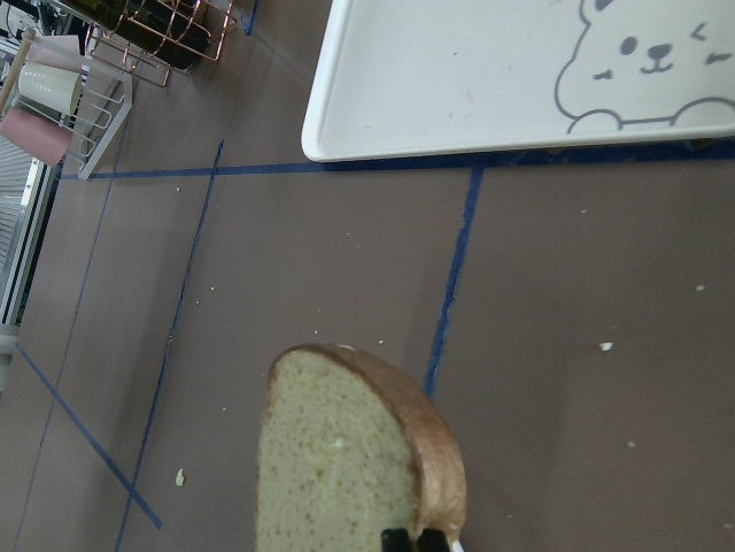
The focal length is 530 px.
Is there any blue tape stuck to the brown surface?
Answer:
Yes, several strips of blue tape run across the brown surface.
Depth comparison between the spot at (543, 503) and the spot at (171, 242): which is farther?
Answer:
spot at (171, 242)
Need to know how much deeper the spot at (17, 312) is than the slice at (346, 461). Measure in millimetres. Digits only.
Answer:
1209
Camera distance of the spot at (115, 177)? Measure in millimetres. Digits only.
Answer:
944
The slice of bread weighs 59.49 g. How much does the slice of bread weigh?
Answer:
The slice of bread weighs 59.49 g.
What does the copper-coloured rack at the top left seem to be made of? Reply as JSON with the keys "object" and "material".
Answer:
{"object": "copper-coloured rack", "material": "metal wire"}
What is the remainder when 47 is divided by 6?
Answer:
The remainder is 5.
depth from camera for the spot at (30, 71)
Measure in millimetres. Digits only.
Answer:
910
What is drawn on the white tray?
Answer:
The white tray has a simple grey line drawing of a winking cartoon bear on it.
